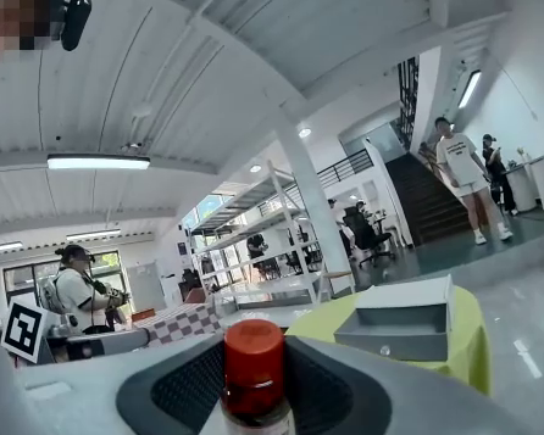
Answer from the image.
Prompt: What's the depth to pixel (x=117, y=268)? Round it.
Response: 13 ft

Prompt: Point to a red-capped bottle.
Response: (x=257, y=392)

